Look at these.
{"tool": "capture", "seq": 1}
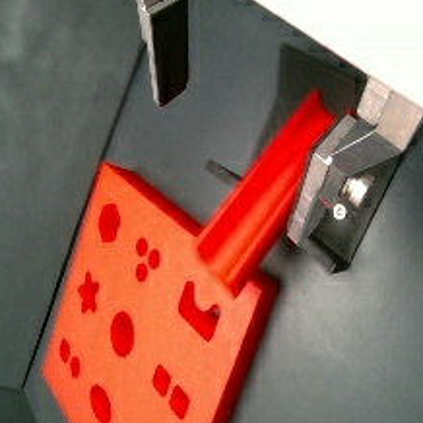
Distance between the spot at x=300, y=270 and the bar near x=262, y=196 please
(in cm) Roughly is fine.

8 cm

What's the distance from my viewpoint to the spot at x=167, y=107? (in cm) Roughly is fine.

39 cm

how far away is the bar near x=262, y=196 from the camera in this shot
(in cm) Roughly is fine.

24 cm

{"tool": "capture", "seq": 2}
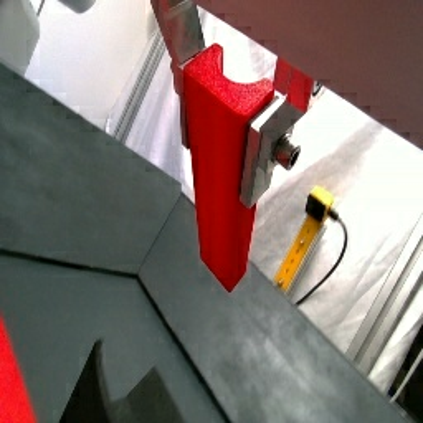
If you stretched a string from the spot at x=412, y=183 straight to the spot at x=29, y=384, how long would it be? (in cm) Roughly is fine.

66 cm

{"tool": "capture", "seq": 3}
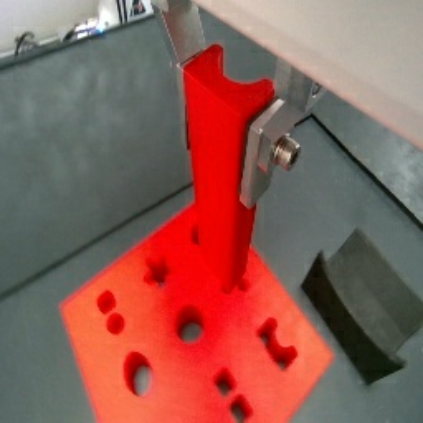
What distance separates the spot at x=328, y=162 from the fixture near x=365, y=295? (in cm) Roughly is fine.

21 cm

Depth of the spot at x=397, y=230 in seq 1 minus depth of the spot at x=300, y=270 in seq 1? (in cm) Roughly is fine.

-4 cm

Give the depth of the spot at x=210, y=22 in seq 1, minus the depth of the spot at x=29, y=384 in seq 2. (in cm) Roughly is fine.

11 cm

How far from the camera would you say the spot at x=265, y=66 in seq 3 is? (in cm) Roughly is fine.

49 cm

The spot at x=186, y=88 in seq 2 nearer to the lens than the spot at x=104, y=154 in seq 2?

yes

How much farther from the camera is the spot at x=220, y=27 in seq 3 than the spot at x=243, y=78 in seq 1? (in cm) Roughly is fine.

11 cm

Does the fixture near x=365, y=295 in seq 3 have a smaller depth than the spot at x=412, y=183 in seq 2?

yes

